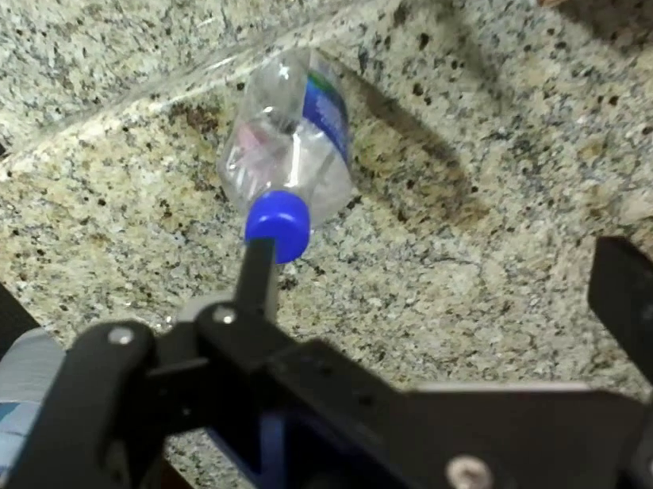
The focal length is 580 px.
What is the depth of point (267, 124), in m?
0.31
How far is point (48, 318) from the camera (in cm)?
53.4
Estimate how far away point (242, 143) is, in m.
0.30
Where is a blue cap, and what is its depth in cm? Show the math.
Location: (278, 220)
Opposite edges: (252, 206), (308, 242)
Apparent size = √((308 - 252)² + (242 - 206)²) = 67 px
Actual size ≈ 3.1 cm
Distance from the camera = focal length · actual size / apparent size = 580 · 3.1 / 67 = 26.8 cm
